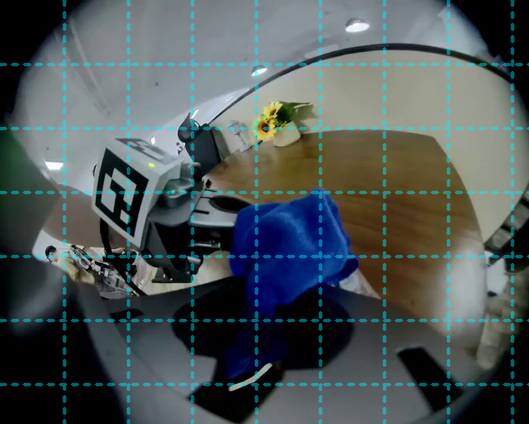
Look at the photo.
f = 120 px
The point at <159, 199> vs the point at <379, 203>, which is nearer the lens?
The point at <159, 199>.
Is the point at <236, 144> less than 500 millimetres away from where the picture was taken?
No.
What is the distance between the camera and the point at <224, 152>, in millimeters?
977 millimetres.
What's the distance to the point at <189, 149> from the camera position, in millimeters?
1004 millimetres.
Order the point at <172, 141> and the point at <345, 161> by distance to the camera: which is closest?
The point at <345, 161>.
